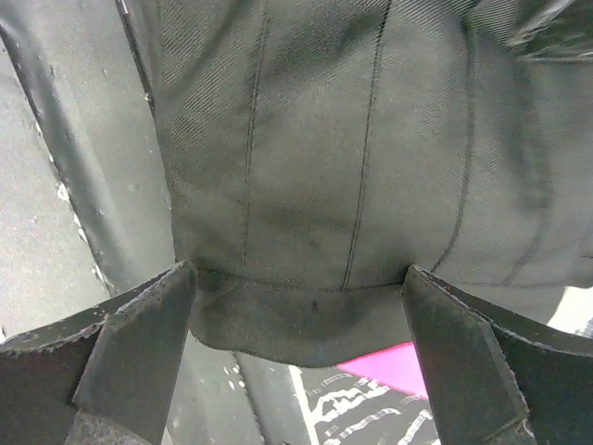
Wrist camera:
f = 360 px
Query: Need the farther of pixel (368, 247) and pixel (122, 336) from the camera.
Result: Pixel (368, 247) lies farther out.
Query: Need the farther of pixel (481, 163) and pixel (133, 118) from the camera.
Result: Pixel (133, 118) lies farther out.
Query: the camera and pixel (491, 117) less than 40 centimetres apart? Yes or no?
Result: Yes
Query: What's the length of the vector from pixel (219, 253) to pixel (491, 117)?
Result: Just about 13.0 centimetres.
Query: Camera distance of pixel (304, 208)?
Result: I'd estimate 14.3 centimetres.
